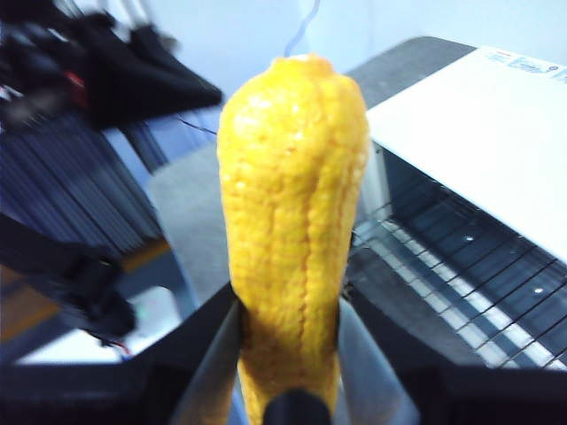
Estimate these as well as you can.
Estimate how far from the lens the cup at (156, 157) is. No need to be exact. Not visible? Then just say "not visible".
not visible
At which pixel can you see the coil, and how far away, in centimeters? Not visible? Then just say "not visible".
not visible
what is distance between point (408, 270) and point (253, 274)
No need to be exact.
Straight line: 47 centimetres.
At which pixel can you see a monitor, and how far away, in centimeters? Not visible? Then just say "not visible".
not visible
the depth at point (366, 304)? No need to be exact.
Its depth is about 11 centimetres.
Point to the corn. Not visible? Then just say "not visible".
(293, 229)
